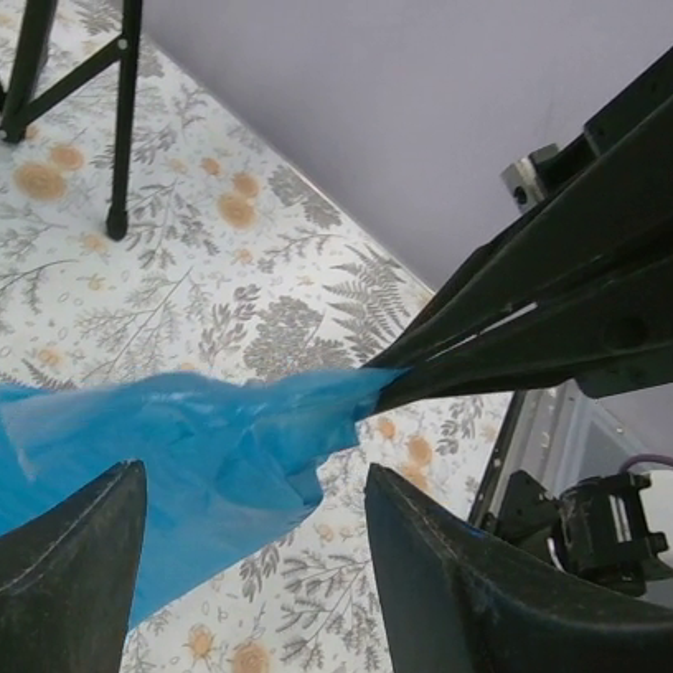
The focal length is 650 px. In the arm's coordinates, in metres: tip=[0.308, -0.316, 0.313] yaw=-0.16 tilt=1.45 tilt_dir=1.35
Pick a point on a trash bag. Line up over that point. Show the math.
Trash bag: at (231, 454)
Going straight down, the gripper lands at: (25, 669)
Error right in the image ≈ 0.005 m
Error up in the image ≈ 0.018 m
Image right, in the arm's axes = (cos(yaw), sin(yaw)) = (cos(-0.16), sin(-0.16)) = (0.987, -0.159)
Image up, in the arm's axes = (-sin(yaw), cos(yaw)) = (0.159, 0.987)
Move = error right · image right + error up · image up = 0.005 · (0.987, -0.159) + 0.018 · (0.159, 0.987) = (0.008, 0.017) m
Target = tip + move = (0.308, -0.316) + (0.008, 0.017) = (0.316, -0.299) m
Distance to move = √(0.008² + 0.017²) = 0.019 m
Lined up before moving (within 0.02 m)? 0.019 < 0.02, so yes
